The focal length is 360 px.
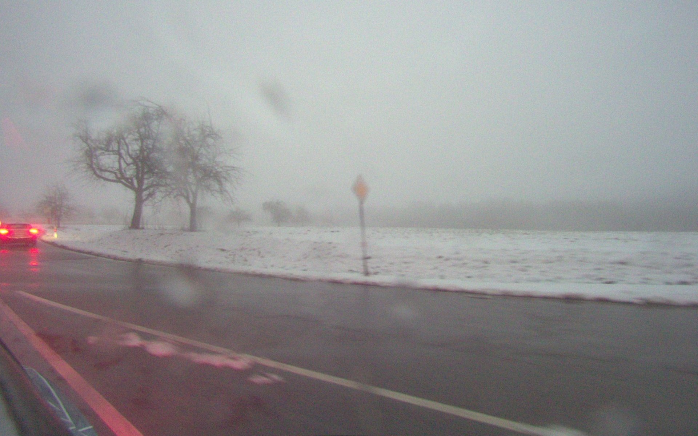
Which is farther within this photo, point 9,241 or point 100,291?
point 9,241

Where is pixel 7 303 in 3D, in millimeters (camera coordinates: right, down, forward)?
(-6429, 1618, 6946)

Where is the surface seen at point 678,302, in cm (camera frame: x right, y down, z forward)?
(607, 151, 657)

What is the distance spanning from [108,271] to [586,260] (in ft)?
48.3

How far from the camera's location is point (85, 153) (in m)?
27.2

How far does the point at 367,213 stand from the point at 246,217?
731 centimetres

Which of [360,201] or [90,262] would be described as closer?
[360,201]

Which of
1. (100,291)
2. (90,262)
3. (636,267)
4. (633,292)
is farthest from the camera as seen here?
(90,262)

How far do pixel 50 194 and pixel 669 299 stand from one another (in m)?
75.7

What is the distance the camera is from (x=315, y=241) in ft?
51.0

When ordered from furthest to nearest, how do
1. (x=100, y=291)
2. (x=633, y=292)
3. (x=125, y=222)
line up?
(x=125, y=222)
(x=100, y=291)
(x=633, y=292)

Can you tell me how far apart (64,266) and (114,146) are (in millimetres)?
15151

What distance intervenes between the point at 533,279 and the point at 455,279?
206 cm

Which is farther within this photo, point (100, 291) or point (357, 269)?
point (357, 269)

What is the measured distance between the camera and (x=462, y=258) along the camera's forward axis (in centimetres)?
1140

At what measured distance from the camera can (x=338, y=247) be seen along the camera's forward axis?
13871mm

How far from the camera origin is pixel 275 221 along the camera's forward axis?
49.1ft

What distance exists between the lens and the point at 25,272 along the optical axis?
11.6 m

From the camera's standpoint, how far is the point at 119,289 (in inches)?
338

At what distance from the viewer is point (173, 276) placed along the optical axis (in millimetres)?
10749

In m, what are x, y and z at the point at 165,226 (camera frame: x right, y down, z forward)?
(-13.16, 0.72, 26.90)

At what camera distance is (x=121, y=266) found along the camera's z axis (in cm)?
1323

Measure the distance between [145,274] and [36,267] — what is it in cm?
542
